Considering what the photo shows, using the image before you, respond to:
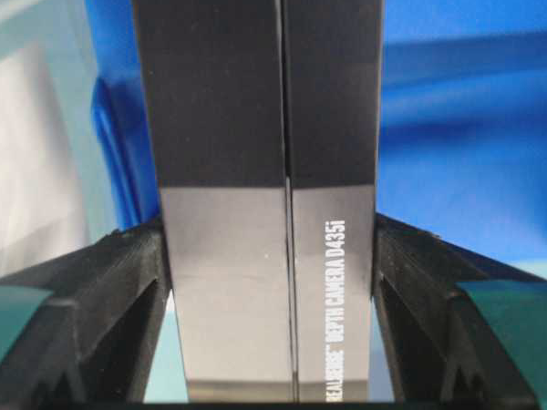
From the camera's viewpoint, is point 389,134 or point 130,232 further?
point 389,134

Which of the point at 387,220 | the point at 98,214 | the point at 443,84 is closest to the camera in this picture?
the point at 387,220

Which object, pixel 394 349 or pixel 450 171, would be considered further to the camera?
pixel 450 171

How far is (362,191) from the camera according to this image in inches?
5.31

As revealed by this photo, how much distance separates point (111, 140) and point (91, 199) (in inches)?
0.90

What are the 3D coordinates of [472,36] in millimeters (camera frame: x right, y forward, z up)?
(74, 218, 63)

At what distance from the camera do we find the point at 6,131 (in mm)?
140

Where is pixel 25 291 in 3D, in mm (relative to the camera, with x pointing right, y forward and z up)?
(-44, 101, -15)

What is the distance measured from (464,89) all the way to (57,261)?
17.2cm

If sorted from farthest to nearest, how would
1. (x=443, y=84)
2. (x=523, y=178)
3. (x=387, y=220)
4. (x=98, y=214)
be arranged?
1. (x=523, y=178)
2. (x=443, y=84)
3. (x=98, y=214)
4. (x=387, y=220)

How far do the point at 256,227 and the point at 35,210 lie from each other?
0.194 feet

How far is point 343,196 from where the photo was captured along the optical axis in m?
0.135

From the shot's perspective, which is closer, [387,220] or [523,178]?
[387,220]

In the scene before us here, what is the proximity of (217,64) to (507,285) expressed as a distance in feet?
0.235

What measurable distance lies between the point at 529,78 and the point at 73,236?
180mm

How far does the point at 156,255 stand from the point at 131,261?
1.8cm

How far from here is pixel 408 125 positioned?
9.21 inches

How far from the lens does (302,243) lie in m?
0.140

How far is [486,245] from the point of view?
0.263m

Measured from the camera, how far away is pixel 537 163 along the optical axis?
0.246m

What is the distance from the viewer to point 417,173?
244mm

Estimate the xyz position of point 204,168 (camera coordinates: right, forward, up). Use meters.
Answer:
(-0.016, 0.132, 0.008)

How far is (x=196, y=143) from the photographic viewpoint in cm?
12.9
